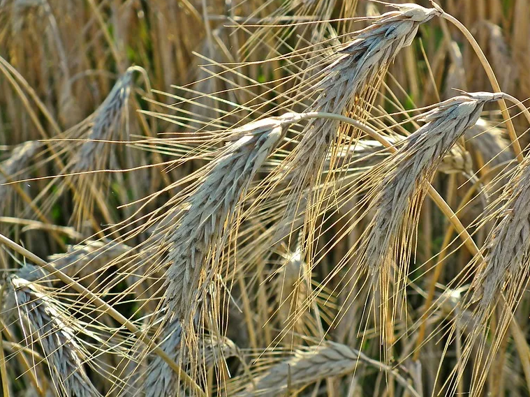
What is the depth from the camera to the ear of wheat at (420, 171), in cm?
118.1
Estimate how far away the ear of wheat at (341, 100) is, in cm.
119.8
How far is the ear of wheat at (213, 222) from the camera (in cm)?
117.8
